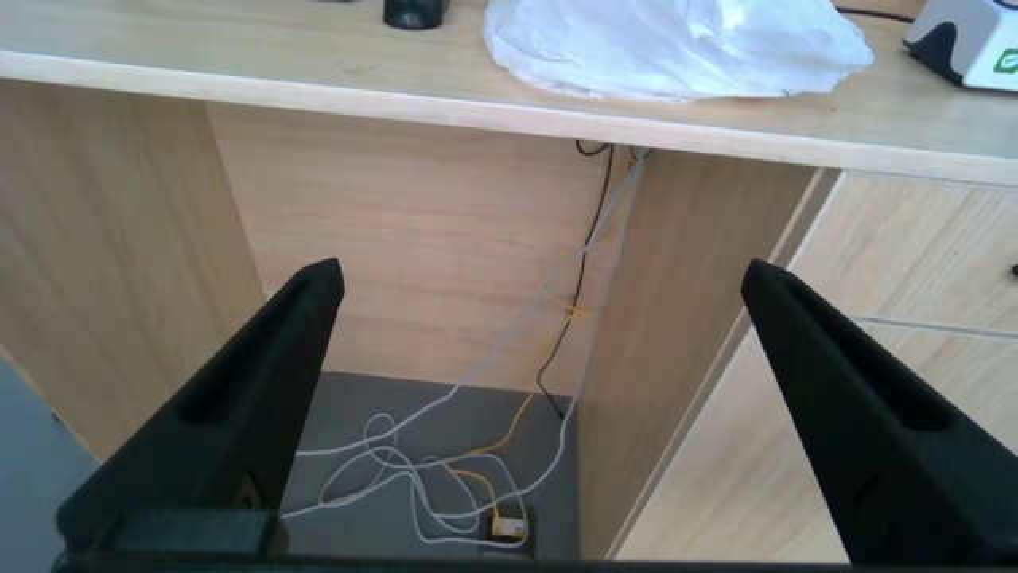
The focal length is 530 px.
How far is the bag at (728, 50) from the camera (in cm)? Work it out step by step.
Real size ≈ 23.9 cm
Edges: (490, 50), (870, 50)
Size in the image = 870 - 490 = 380 px
Depth = focal length × real size / size in the image = 530 × 23.9 / 380 = 33.3 cm
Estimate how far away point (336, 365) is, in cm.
129.1
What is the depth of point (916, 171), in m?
0.330
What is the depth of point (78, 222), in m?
0.647
